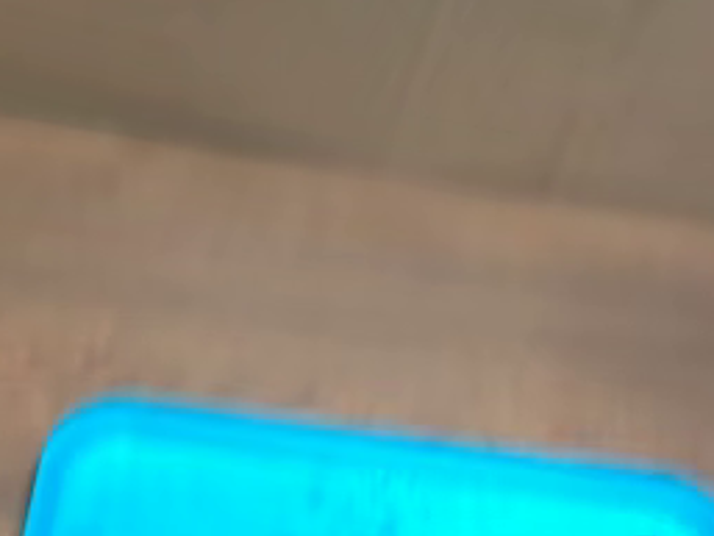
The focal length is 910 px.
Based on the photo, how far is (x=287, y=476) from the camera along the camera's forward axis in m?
0.532

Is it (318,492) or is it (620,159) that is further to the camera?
(620,159)

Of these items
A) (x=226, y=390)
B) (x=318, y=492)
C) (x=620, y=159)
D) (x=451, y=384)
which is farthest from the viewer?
(x=620, y=159)

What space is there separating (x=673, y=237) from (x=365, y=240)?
0.271 meters

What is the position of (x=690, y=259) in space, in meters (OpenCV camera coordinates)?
(0.261, -0.007, 0.796)

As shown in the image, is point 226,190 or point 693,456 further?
point 226,190

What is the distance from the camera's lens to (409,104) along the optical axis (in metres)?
0.738

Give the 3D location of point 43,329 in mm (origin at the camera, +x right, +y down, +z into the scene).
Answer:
(-203, 40, 562)

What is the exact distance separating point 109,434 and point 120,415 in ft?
0.042

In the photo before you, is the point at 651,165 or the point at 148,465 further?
the point at 651,165

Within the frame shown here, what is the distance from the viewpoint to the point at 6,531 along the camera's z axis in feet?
1.500

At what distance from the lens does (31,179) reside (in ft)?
2.183

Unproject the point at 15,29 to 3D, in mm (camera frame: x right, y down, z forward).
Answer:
(-274, -193, 689)

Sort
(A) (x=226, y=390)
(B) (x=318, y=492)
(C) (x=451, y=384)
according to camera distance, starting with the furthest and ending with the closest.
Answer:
(C) (x=451, y=384)
(A) (x=226, y=390)
(B) (x=318, y=492)

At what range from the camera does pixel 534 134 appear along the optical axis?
768 millimetres

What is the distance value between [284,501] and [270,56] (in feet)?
1.147

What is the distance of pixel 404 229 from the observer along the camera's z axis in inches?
28.83

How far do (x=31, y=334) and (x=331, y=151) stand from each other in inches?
12.39

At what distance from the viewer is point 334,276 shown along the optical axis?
67.4cm

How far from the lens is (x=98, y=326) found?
0.578 metres

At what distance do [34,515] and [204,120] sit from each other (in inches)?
15.30

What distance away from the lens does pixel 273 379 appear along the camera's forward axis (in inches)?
23.11

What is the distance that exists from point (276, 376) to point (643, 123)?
37.5cm
